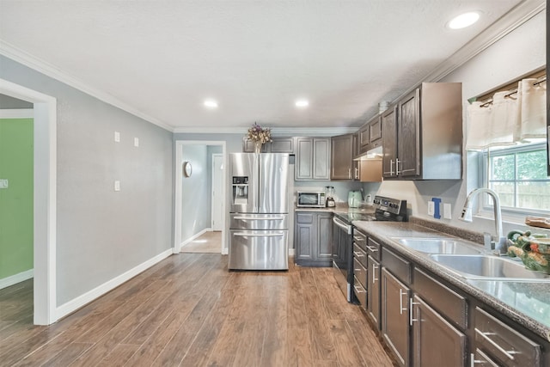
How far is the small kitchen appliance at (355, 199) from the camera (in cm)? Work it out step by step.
Edges: (355, 190), (355, 207)
Actual size ≈ 30.6 cm
Size in the image = 207 - 190 = 17 px
Focal length ≈ 250 px
Depth = focal length * actual size / size in the image = 250 * 30.6 / 17 = 450.0 cm
